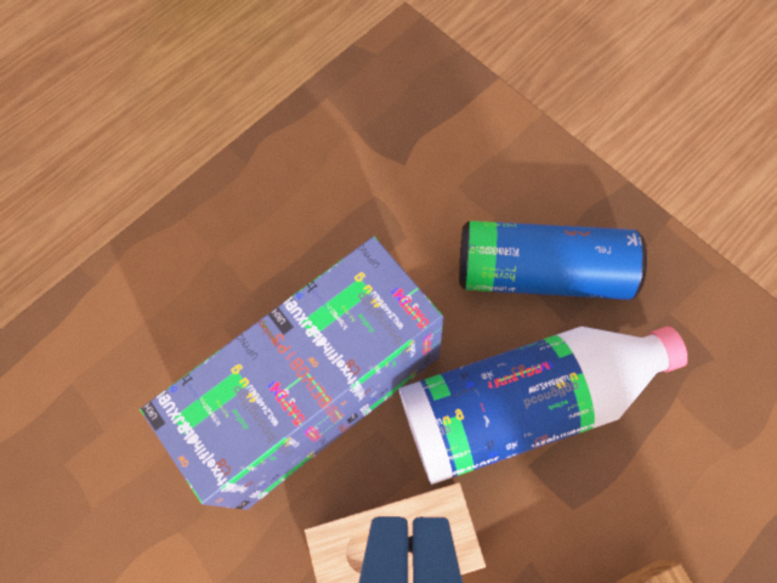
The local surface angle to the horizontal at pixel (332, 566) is 0 deg.
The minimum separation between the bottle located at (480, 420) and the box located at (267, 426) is 0.2 inches.
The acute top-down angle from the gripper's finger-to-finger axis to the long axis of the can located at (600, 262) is 4 deg.
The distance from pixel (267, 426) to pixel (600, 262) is 10.3 inches.
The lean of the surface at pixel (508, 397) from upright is 89 deg.
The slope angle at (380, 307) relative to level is 0 deg.
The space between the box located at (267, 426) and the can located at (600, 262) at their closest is 1.8 inches.
